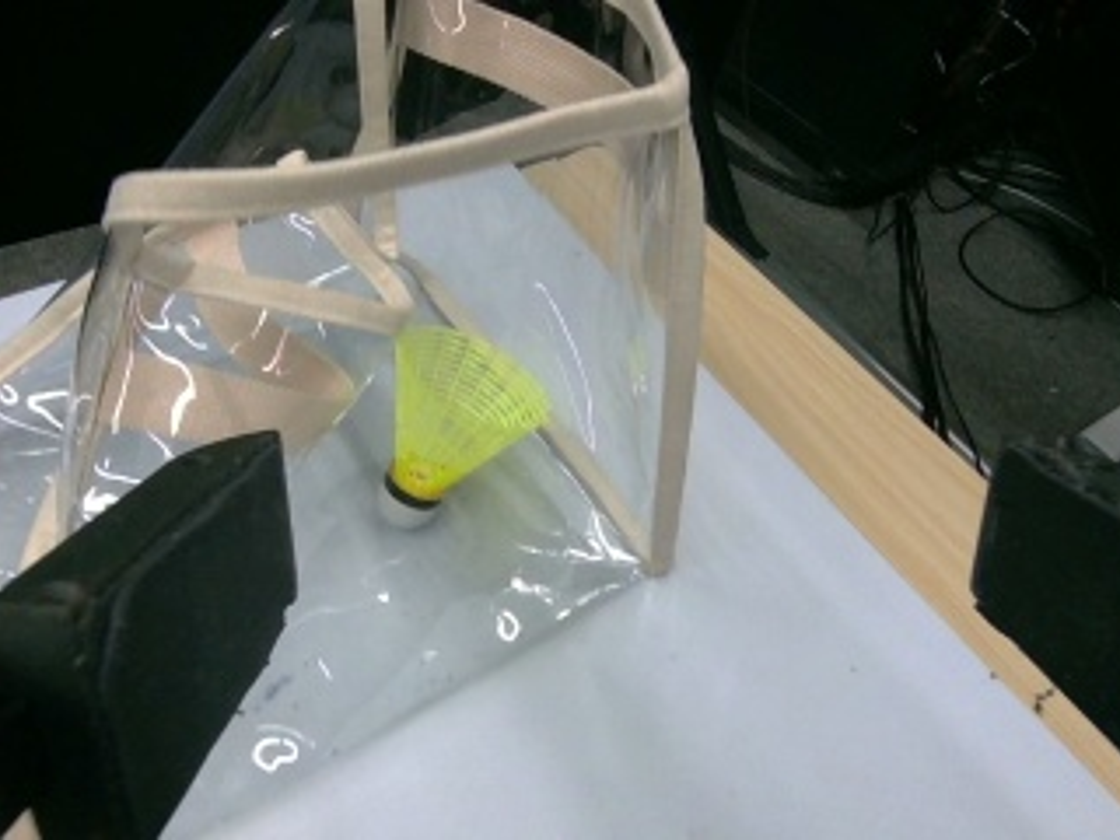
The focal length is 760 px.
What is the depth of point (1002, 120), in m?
1.66
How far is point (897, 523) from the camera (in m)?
0.37
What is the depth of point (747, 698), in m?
0.30
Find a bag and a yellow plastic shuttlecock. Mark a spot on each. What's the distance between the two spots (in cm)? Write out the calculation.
Bag: pixel (442, 257), depth ≈ 42.6 cm
Yellow plastic shuttlecock: pixel (470, 397), depth ≈ 29.3 cm
Offset across the image ≈ 8.9 cm
Depth offset = 42.6 - 29.3 = 13.3 cm
Straight-line distance = sqrt(offset across the image^2 + depth offset^2) = sqrt(8.9^2 + 13.3^2) = 16.0 cm
